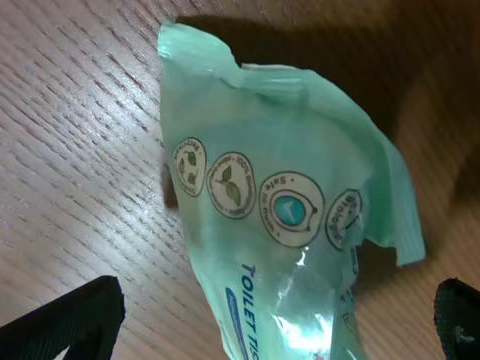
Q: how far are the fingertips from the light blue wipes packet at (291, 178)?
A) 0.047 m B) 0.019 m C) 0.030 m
A)
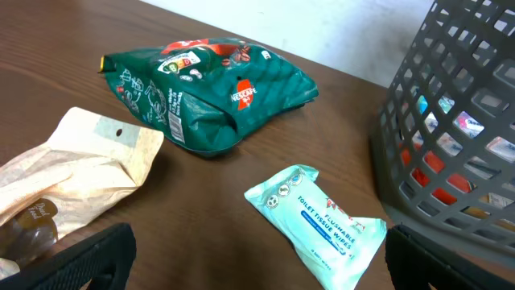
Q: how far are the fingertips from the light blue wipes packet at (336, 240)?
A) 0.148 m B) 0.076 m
A)
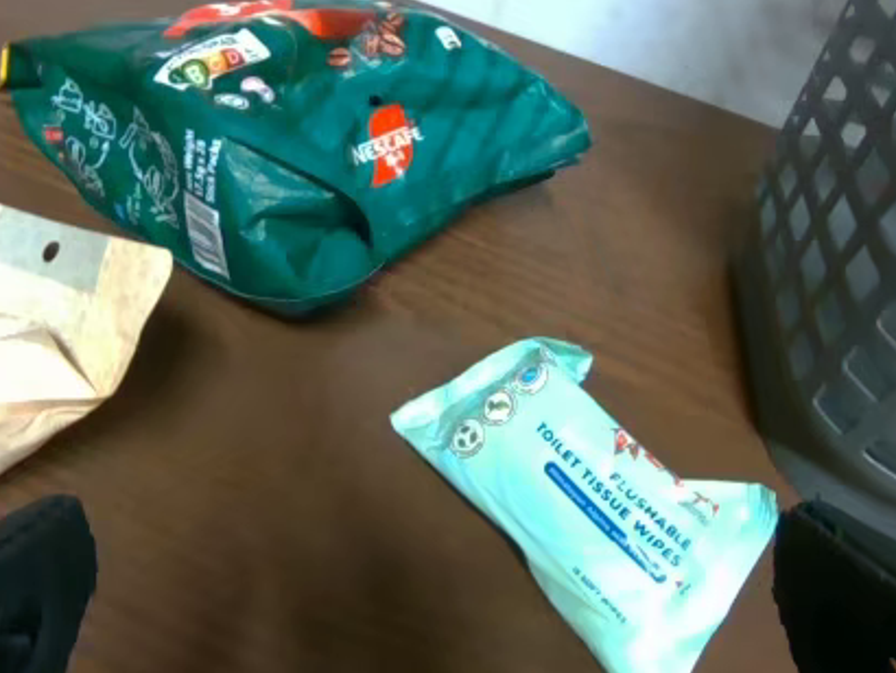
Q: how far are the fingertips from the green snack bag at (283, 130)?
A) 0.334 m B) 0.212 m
B)
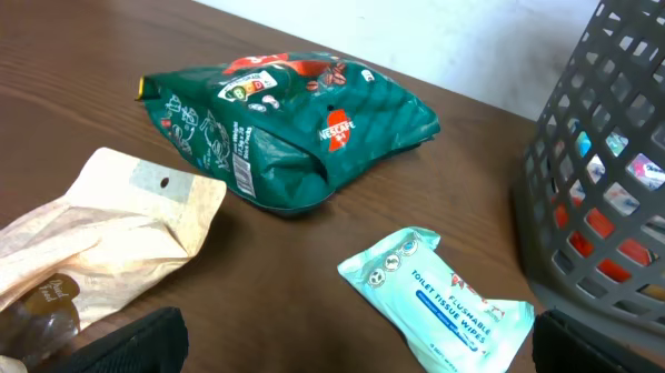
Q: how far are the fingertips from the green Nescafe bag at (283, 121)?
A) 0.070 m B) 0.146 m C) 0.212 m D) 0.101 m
C)
